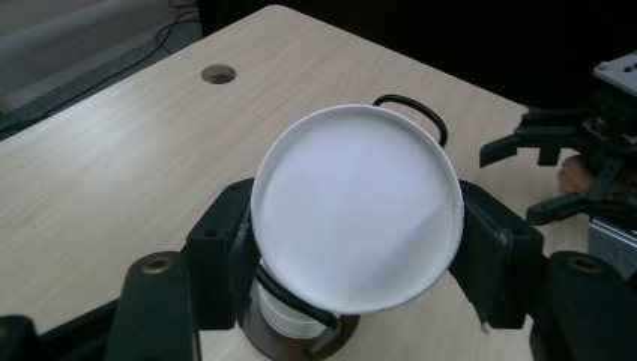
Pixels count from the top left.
Point to a white paper cup. column 358, row 206
depth from camera for the point at column 98, row 262
Answer in centimeters. 28.3 cm
